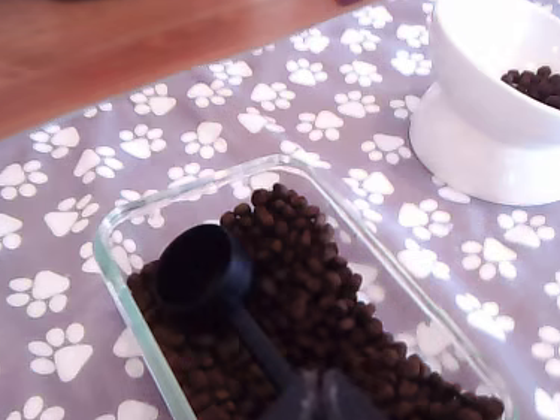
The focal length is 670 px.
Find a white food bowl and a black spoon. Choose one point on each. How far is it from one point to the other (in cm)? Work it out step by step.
White food bowl: at (506, 148), depth: about 44.0 cm
Black spoon: at (188, 290), depth: about 34.7 cm
Offset across the image: about 21.1 cm
Depth offset = 44.0 - 34.7 = 9.3 cm
Distance = sqrt(offset across the image^2 + depth offset^2) = sqrt(21.1^2 + 9.3^2) = 23.1 cm
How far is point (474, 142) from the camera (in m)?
0.453
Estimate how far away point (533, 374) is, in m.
0.363
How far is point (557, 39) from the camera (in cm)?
48.7
